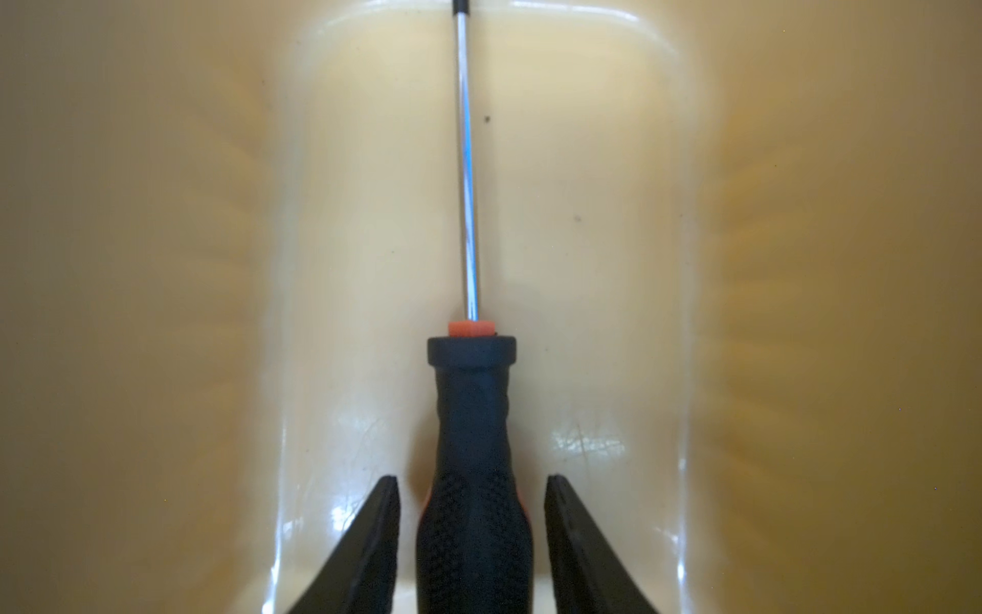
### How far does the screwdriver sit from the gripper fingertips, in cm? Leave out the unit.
1.0

